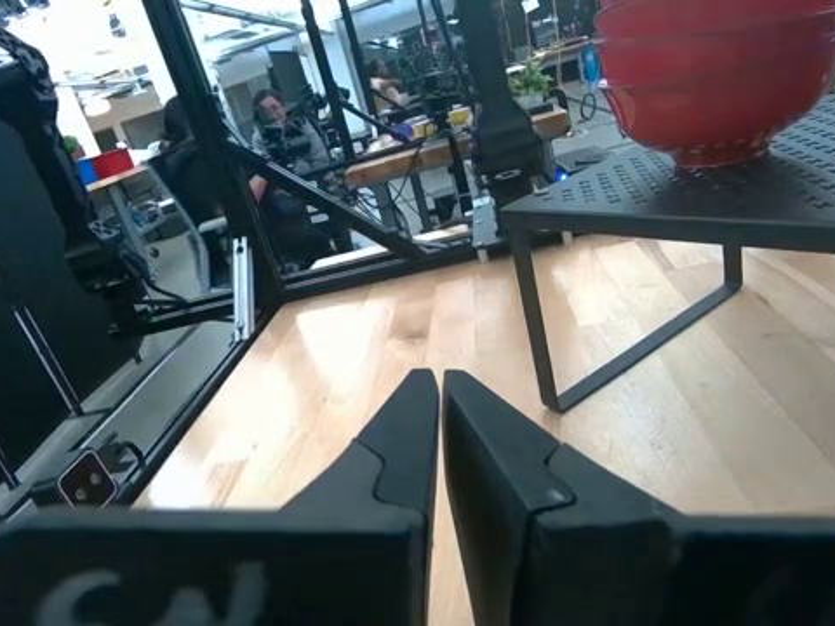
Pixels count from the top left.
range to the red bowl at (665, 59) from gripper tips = 28.2 cm
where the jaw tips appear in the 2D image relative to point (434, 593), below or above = above
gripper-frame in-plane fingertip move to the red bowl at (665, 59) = right by 13.9 cm; up by 7.7 cm
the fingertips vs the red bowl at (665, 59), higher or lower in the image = lower
